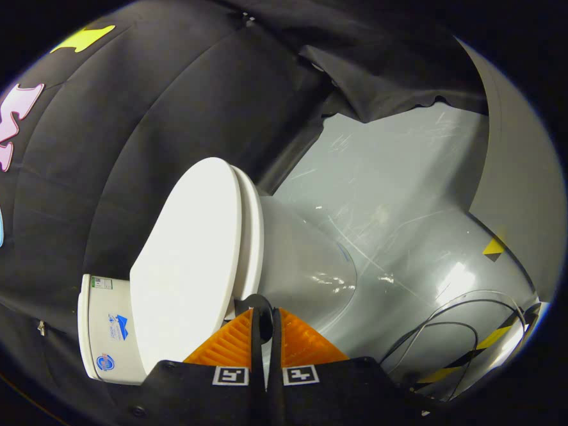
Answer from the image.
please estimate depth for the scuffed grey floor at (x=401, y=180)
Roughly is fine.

~419 millimetres

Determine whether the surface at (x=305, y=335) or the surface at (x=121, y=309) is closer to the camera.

the surface at (x=305, y=335)

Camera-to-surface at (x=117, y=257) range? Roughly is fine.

~598 millimetres

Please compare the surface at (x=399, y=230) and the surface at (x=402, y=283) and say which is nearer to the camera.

the surface at (x=402, y=283)

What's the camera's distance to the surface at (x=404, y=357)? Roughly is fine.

~239 millimetres

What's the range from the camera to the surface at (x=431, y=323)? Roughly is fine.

~242 millimetres

